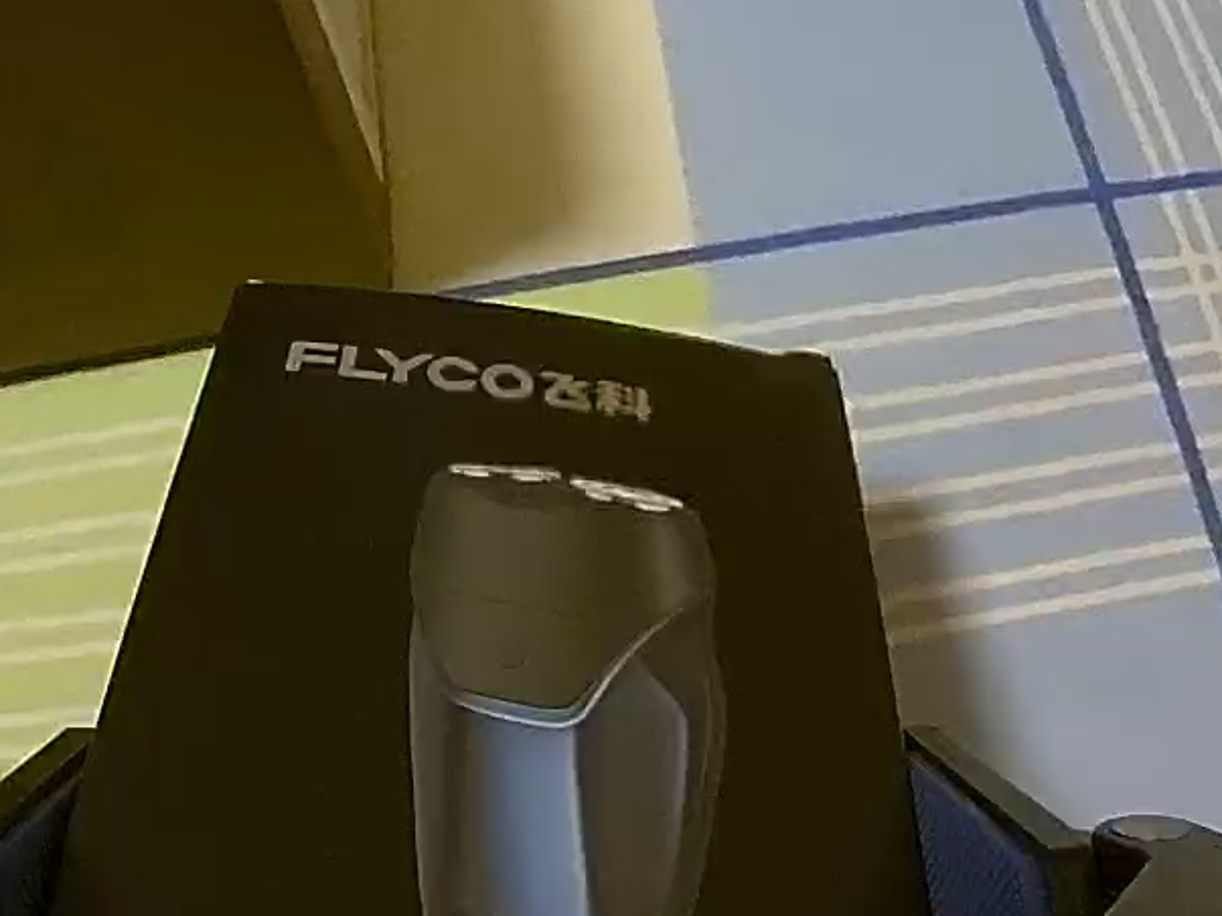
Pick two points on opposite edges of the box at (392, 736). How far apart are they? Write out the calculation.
Actual size ~ 6.8 cm
Edge pixels: (98, 732), (900, 745)
Size in pixels = sqrt((900 - 98)**2 + (745 - 732)**2) = 802 px
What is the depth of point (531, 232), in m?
0.277
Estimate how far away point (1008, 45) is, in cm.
28.1
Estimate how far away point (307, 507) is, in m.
0.139
